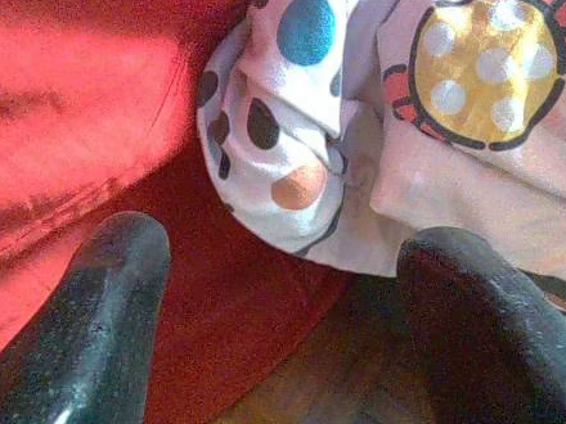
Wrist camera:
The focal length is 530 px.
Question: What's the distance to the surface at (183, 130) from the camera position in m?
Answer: Approx. 0.241 m.

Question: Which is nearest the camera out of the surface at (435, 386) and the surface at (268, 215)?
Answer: The surface at (435, 386).

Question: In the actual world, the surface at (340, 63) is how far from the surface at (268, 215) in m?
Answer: Approx. 0.077 m.

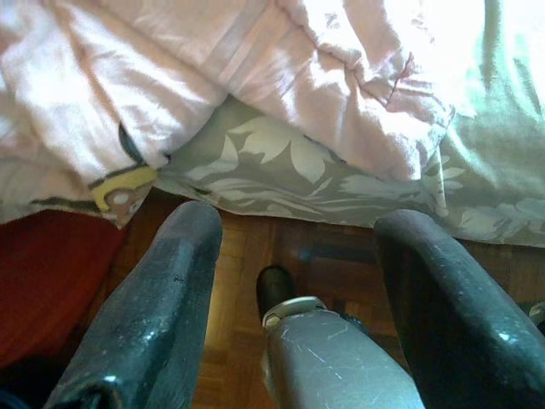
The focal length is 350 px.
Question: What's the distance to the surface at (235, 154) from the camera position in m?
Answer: Approx. 0.275 m.

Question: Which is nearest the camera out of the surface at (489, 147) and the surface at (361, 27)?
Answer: The surface at (361, 27).

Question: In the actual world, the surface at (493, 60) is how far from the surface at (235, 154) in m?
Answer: Approx. 0.199 m.

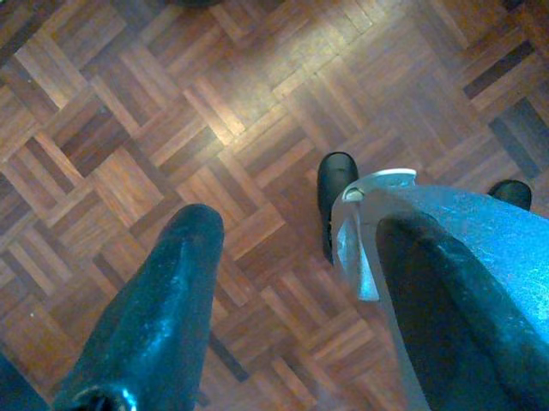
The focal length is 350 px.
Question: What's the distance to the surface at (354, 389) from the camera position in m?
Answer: Approx. 0.678 m.

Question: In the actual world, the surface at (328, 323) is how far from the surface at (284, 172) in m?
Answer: Approx. 0.305 m.

